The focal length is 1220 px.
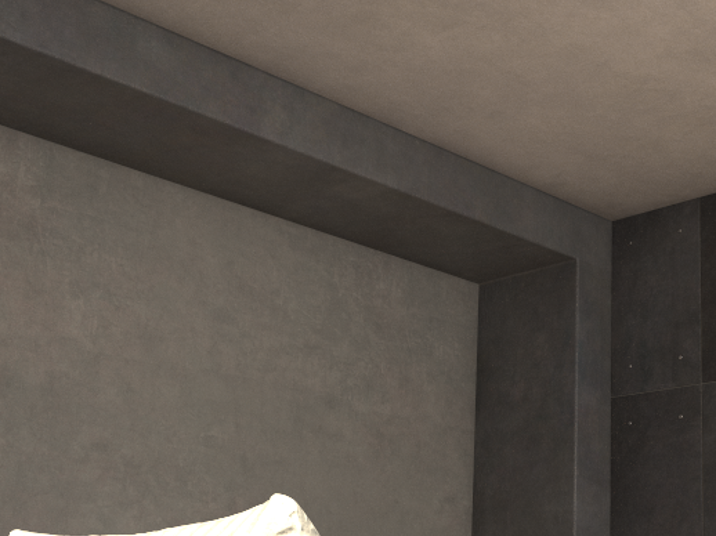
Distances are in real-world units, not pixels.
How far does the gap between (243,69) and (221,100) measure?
200 mm

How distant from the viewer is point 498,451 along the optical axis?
669cm

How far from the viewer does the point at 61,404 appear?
17.2 ft

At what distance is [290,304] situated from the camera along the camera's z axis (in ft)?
20.3

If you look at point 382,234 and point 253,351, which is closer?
point 253,351

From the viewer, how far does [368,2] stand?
15.7ft

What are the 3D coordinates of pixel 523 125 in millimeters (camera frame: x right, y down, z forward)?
(771, -662, 5723)

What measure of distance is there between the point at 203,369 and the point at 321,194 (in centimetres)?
100

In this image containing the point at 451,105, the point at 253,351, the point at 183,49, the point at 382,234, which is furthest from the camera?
the point at 382,234

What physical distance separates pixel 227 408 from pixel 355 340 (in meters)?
0.91

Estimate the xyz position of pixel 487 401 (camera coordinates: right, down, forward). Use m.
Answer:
(0.73, 0.75, 6.85)

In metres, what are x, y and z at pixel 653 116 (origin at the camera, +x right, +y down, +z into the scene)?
(1.34, -0.69, 5.54)

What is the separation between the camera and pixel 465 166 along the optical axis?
241 inches

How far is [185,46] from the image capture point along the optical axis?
5132 millimetres

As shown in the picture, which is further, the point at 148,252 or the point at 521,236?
the point at 521,236

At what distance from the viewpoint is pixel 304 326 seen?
6.21 metres

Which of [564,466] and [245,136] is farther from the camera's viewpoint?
[564,466]

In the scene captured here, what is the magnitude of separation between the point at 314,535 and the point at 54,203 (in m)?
4.61

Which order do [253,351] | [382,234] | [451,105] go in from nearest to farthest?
1. [451,105]
2. [253,351]
3. [382,234]

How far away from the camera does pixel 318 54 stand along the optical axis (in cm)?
521

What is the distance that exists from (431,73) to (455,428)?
2.27 m

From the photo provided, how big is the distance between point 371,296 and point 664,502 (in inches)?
74.1

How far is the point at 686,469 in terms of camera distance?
19.9 feet
